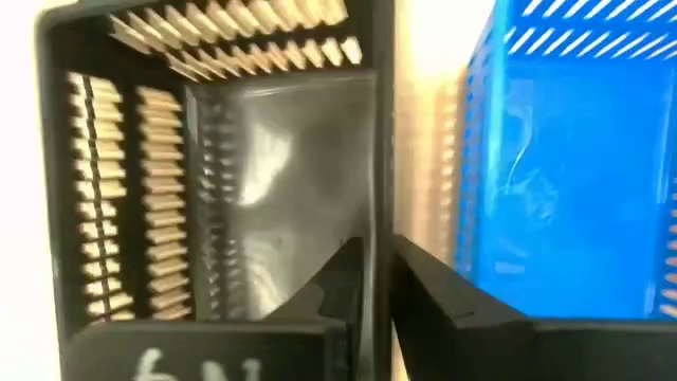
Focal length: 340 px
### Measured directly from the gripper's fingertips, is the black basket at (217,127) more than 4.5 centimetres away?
yes

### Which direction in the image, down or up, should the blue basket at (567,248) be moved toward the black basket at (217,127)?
up

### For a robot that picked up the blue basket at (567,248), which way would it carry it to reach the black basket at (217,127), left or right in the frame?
left

